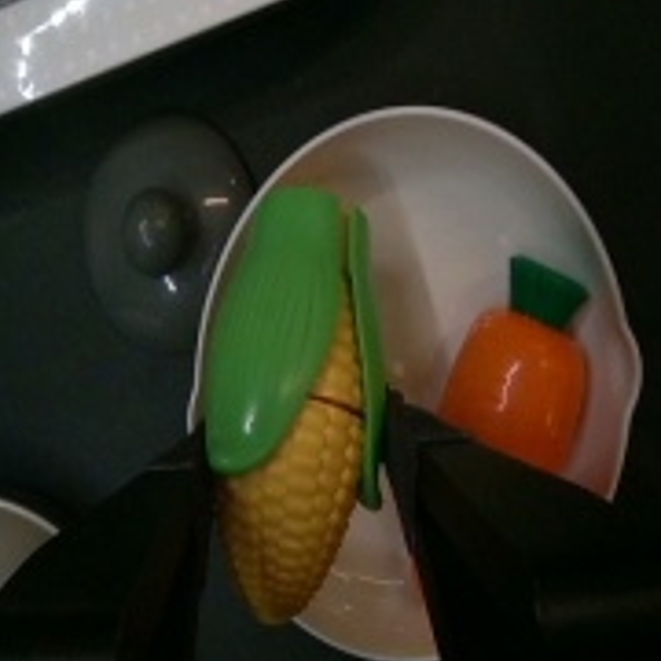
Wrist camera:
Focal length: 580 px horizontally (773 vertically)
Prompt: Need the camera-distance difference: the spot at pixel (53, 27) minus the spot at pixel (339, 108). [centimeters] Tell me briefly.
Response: Looks like -3.7 centimetres.

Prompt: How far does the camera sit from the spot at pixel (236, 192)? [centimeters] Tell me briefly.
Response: Somewhere near 18.7 centimetres.

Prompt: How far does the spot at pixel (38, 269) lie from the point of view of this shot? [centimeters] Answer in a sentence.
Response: It's 19.8 centimetres away.

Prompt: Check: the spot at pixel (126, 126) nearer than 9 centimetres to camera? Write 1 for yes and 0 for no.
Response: 0

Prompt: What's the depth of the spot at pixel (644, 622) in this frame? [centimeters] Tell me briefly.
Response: 7.5 centimetres, roughly.

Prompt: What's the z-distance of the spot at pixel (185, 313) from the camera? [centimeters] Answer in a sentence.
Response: The camera is 19.0 centimetres from the spot at pixel (185, 313).

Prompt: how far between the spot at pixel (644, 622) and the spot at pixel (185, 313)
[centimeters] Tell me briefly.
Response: ~14.8 centimetres

